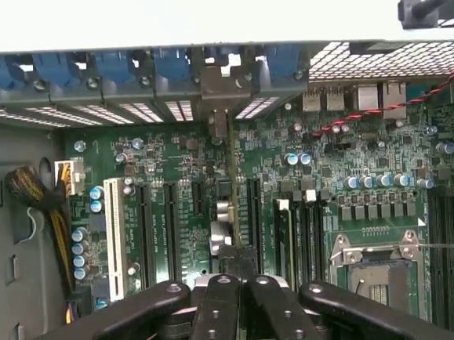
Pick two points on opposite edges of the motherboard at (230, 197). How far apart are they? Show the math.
Real span ≈ 26.6 cm
Edges: (83, 193), (428, 204)
Span in the image = √((428 − 83)² + (204 − 193)²) = 345 px
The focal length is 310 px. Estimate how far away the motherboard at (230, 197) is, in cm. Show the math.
Depth = focal length × real span ÷ span in the image = 310 × 26.6 ÷ 345 = 23.9 cm
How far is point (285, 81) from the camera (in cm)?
12.4
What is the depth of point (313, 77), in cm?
19.4
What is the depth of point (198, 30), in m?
0.081
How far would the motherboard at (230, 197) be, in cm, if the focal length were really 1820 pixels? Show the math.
Depth = focal length × real span ÷ span in the image = 1820 × 26.6 ÷ 345 = 140.3 cm
